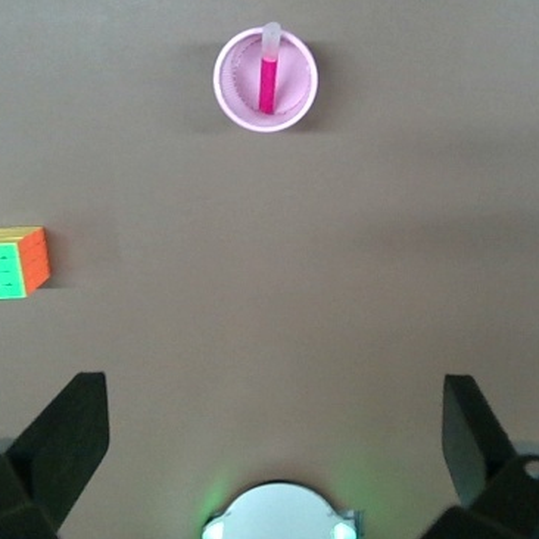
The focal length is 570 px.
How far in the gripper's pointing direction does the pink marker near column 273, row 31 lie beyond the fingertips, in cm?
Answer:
32.9
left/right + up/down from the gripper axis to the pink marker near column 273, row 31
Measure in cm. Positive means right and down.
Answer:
[-2.3, -16.9]
